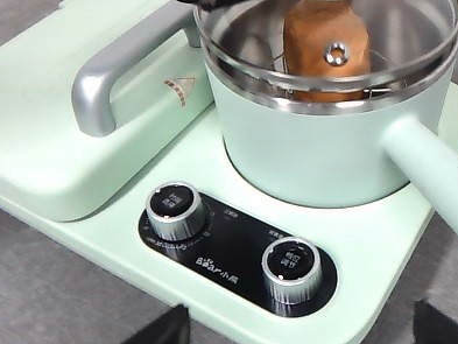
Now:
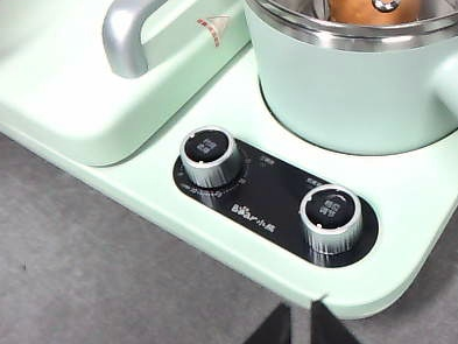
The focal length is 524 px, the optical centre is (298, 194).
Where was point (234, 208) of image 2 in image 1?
[199, 260]
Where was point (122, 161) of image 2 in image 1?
[88, 216]
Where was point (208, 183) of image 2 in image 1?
[172, 237]
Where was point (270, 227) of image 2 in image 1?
[234, 279]
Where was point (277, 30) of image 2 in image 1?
[239, 95]
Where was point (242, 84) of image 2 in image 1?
[207, 140]
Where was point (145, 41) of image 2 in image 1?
[113, 100]
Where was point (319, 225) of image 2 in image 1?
[281, 276]
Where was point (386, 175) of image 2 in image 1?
[343, 227]
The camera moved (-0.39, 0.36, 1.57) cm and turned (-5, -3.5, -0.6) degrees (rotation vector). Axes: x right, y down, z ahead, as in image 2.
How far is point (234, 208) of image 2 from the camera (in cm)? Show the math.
Match in image 1: (199, 260)
Lens distortion: small
With the camera's turn undone = (199, 260) rotated by (5, 3.5, 0.6) degrees = (232, 213)
Parallax in y = 213 − 208 = 5 px, too small to triangulate
Estimated depth ≈ 30.5 cm
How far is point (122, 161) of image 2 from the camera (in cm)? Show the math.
Match in image 1: (88, 216)
Lens distortion: small
With the camera's turn undone = (88, 216) rotated by (5, 3.5, 0.6) degrees = (124, 168)
Parallax in y = 168 − 161 = 7 px, too small to triangulate
Estimated depth ≈ 33.3 cm
